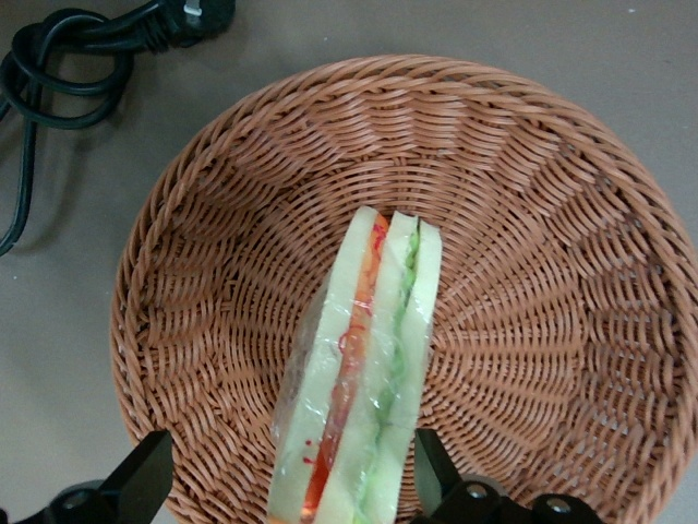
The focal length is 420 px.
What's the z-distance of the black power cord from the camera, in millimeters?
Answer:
232
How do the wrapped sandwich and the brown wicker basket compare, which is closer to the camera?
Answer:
wrapped sandwich
